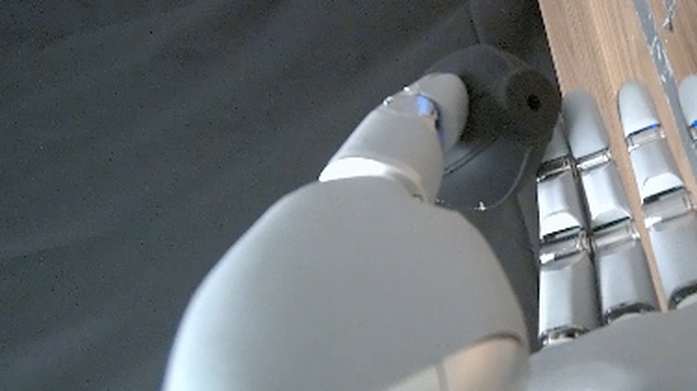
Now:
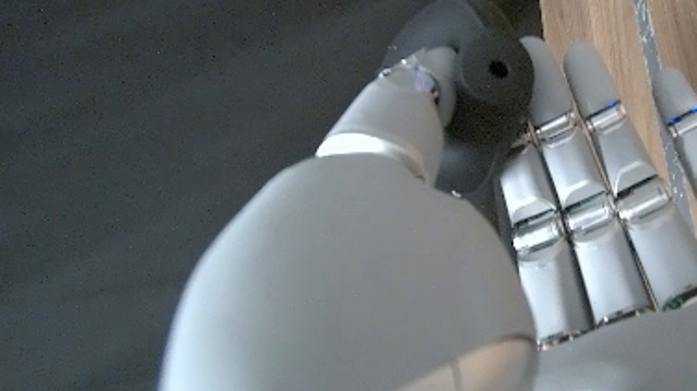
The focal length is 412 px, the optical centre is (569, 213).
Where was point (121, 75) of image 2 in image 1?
[168, 168]
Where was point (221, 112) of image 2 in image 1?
[261, 189]
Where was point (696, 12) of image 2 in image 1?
out of view
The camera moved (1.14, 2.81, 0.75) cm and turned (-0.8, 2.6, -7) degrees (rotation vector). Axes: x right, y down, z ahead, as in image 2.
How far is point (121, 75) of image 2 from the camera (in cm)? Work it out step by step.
Same point in image 1: (168, 168)
Lens distortion: small, but non-square pixels can throw off triangulation
Estimated depth ~ 47.9 cm
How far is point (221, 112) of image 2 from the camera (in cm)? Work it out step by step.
Same point in image 1: (261, 189)
Lens distortion: small, but non-square pixels can throw off triangulation
Estimated depth ~ 49.0 cm
